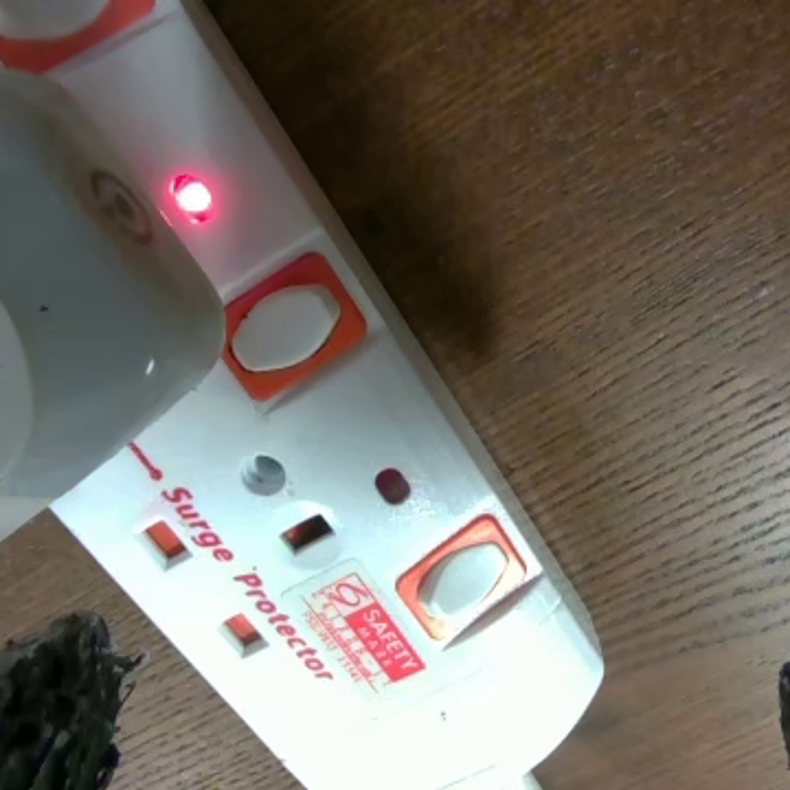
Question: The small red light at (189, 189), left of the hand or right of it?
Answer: The side of the gripper that the small red light at (189, 189) is on is the left.

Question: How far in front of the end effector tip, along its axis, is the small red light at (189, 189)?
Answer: The small red light at (189, 189) lies ahead of the gripper tips, along the gripper axis, by 1.3 in.

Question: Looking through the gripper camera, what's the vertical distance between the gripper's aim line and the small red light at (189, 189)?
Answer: Looking through the wrist camera, the vertical separation between the gripper's forward line and the small red light at (189, 189) is 2.2 in up.

